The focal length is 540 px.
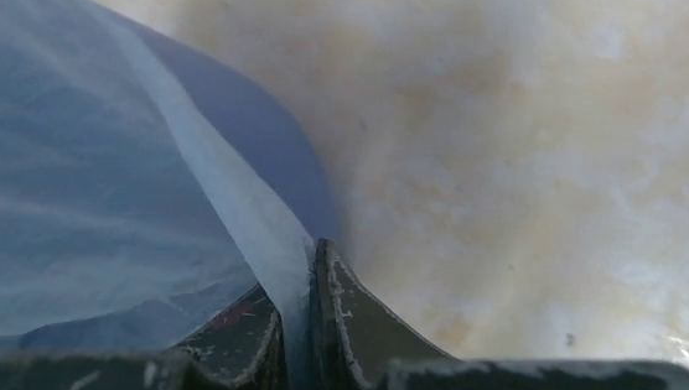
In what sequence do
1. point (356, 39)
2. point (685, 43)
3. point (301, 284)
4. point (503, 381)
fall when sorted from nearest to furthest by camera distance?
1. point (503, 381)
2. point (301, 284)
3. point (685, 43)
4. point (356, 39)

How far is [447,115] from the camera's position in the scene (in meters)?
0.294

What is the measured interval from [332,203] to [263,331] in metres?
0.236

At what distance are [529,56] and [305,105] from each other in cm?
13.1

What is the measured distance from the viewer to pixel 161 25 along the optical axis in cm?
36.9

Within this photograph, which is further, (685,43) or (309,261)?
(685,43)

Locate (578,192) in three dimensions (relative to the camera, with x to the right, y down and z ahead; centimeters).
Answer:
(11.6, -0.1, 27.0)

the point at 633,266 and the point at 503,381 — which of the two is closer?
the point at 503,381

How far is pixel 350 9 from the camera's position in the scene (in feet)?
1.034

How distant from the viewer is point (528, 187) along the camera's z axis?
0.915 feet

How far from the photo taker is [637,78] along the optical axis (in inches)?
10.22

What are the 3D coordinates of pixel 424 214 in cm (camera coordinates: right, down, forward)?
(4.4, 1.1, 30.0)

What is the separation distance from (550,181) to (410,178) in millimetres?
73

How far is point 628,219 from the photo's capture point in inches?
10.30

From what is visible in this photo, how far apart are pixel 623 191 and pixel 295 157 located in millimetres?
176

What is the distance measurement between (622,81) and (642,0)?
0.039 meters

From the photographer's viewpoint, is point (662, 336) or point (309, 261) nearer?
point (309, 261)

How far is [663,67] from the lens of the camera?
0.255 metres

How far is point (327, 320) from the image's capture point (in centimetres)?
9.4

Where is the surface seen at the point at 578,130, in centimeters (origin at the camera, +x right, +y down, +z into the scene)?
(11.6, -3.2, 27.0)

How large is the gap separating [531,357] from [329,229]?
0.128 m

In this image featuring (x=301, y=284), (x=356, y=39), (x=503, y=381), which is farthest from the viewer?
(x=356, y=39)

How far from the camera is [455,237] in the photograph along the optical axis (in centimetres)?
29.4
